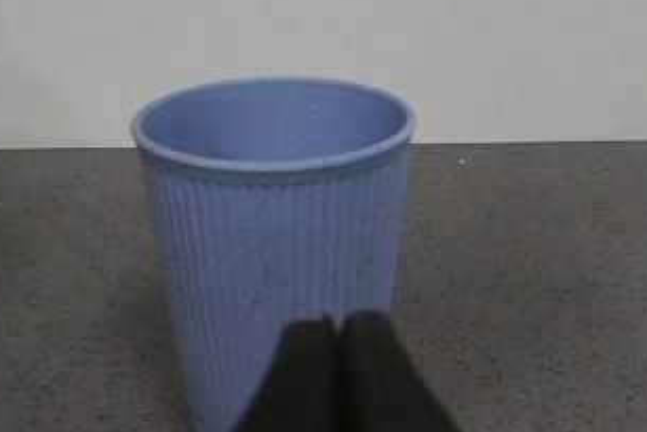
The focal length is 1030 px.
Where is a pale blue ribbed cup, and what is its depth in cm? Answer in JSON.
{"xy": [277, 178], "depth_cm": 25.8}
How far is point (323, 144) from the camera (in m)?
0.33
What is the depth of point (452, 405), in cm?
34.4
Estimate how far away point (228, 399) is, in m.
0.29
